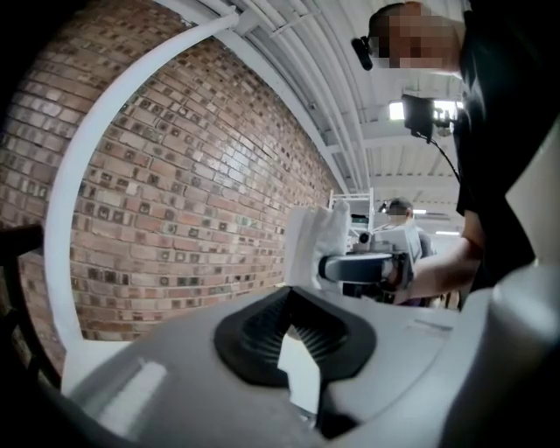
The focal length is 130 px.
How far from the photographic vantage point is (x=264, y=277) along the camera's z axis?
98.0 cm

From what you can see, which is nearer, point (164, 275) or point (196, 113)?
point (164, 275)

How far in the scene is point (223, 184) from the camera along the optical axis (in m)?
0.702

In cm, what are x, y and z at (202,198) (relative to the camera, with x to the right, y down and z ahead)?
(-40.5, -12.0, 61.4)

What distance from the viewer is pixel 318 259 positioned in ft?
0.433

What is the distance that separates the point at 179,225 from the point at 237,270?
1.445ft

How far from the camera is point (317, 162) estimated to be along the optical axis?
1692 millimetres

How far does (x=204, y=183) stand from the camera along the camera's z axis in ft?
2.013

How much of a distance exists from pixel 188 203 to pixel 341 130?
1.958 meters

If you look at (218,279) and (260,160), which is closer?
(218,279)

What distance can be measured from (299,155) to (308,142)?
1.168 feet

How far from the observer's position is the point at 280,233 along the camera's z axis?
1121 millimetres

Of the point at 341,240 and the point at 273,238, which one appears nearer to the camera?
the point at 341,240

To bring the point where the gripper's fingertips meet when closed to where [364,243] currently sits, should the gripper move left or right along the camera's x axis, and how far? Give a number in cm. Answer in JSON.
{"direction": "right", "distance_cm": 13.5}

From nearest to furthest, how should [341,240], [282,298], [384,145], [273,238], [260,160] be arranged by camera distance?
[282,298] → [341,240] → [260,160] → [273,238] → [384,145]

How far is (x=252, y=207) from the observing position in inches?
34.51

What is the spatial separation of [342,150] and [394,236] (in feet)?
7.036

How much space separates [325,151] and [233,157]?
159.6cm

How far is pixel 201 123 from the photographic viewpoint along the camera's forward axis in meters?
0.551

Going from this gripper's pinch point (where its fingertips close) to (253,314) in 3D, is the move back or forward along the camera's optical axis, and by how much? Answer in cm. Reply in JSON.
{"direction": "back", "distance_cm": 4.7}

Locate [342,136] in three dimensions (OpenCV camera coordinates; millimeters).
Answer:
(880, -1234, 1606)

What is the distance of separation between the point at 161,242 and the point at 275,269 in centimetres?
83.8

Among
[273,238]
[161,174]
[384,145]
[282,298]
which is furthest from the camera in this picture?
[384,145]

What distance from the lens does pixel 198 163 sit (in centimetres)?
57.6

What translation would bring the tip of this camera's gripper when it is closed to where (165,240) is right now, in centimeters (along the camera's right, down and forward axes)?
(-52.8, 3.1, 36.9)

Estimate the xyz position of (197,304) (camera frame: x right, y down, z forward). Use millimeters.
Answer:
(-455, 448, 574)

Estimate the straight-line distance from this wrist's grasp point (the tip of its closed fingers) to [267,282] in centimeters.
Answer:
100.4
